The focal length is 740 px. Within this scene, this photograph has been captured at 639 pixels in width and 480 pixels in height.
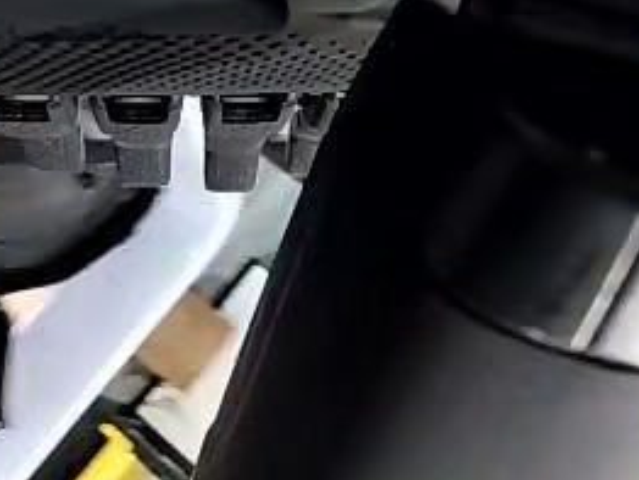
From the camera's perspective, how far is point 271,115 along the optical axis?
119 mm

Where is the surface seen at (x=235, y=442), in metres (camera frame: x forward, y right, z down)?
(0.068, -0.008, 0.019)

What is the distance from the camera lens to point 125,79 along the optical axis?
0.086 meters

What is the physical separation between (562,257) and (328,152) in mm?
19

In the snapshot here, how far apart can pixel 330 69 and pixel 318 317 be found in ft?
0.122

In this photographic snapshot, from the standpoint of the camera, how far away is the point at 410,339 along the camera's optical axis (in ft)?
0.183

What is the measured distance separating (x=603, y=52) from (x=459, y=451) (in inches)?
1.21

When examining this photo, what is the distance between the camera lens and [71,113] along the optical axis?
0.397ft

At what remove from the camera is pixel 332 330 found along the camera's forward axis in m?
0.059

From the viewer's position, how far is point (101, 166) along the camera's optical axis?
15.2 centimetres

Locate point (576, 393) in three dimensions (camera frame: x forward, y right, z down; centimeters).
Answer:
(5.7, 1.8, 1.1)

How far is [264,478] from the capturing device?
0.211 feet

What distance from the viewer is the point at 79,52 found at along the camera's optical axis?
77 mm

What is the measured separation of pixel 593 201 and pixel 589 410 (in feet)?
0.053

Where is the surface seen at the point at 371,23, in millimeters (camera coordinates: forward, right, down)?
(73, 5, -21)

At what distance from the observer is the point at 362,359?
5.8 cm
